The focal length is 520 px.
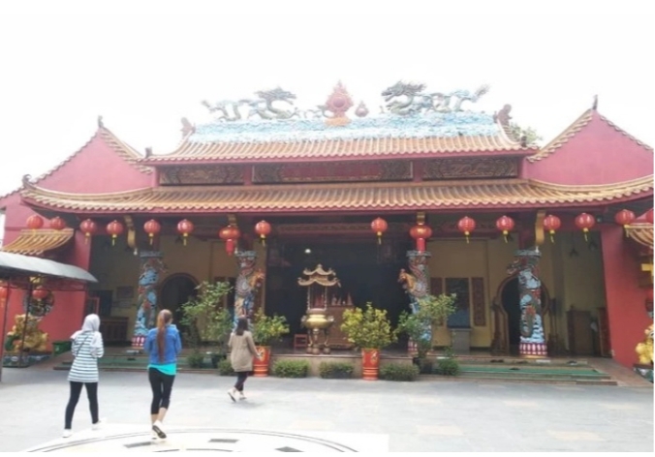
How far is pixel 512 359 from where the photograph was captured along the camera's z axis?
36.1ft

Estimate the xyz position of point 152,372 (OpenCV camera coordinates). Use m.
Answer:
(-1.82, 1.50, 5.37)

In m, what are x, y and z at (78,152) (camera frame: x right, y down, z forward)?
(-7.48, -2.29, 15.52)

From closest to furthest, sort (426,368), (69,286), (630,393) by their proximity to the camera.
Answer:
(630,393) < (426,368) < (69,286)

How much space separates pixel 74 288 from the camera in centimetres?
1285

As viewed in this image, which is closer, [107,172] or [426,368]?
[426,368]

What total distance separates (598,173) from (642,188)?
136 inches

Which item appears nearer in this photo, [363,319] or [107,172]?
[363,319]

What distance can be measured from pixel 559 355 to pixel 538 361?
7.30 feet

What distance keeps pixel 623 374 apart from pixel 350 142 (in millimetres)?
8632

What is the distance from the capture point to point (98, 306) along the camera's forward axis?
47.4 ft

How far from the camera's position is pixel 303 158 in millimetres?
13391

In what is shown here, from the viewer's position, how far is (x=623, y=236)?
11.7 m

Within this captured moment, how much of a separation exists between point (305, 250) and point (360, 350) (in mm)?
4917

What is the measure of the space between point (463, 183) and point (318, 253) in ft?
15.1

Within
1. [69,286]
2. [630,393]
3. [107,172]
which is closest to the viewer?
[630,393]

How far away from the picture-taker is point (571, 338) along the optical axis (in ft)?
43.4

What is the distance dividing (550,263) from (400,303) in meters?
4.24

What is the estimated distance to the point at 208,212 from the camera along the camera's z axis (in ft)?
38.4

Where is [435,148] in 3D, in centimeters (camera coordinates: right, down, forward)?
(277, -205, 1322)

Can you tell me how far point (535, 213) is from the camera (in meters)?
11.2

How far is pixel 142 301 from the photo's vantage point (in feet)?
40.2
